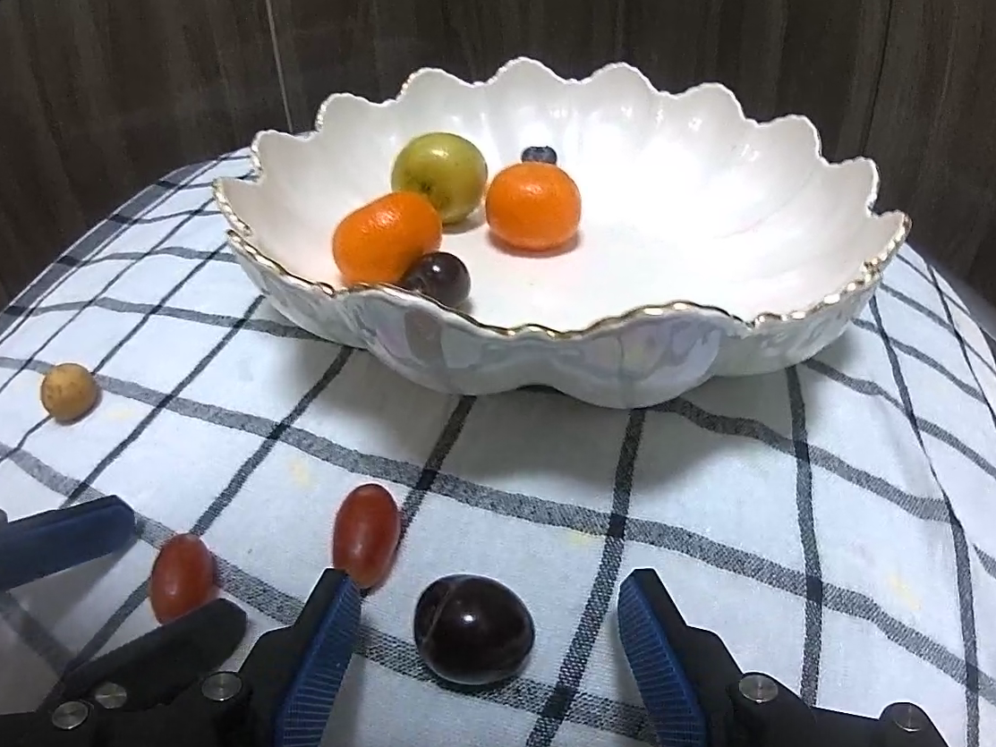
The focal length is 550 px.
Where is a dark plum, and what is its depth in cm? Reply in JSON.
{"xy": [474, 640], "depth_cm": 11.1}
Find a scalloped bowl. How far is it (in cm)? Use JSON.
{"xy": [571, 359], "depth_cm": 12.7}
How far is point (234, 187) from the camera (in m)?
0.188
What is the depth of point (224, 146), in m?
0.500
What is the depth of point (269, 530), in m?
0.157
